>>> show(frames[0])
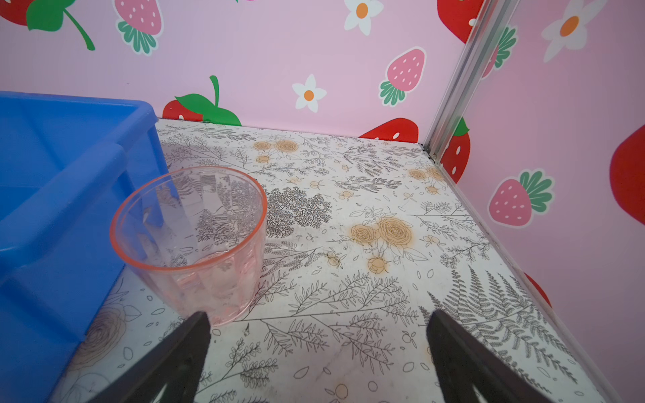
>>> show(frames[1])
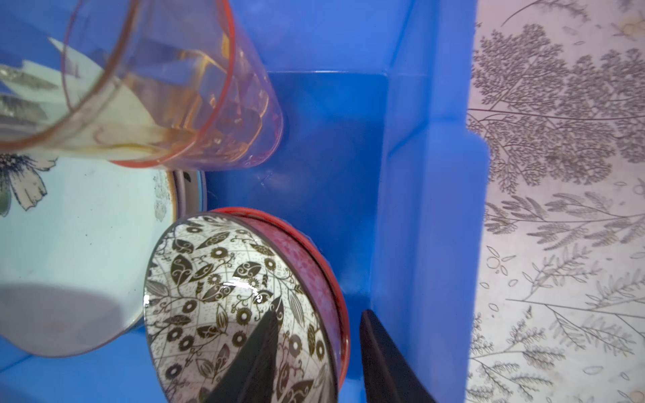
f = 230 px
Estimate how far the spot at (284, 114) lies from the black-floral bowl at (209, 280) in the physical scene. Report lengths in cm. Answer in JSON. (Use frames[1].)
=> {"result_cm": 12.3}
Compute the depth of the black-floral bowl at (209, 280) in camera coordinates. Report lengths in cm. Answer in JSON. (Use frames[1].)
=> {"result_cm": 14.9}
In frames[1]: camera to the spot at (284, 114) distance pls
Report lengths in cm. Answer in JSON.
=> {"result_cm": 17.6}
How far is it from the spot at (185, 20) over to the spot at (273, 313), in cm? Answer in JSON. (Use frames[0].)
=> {"result_cm": 42.9}
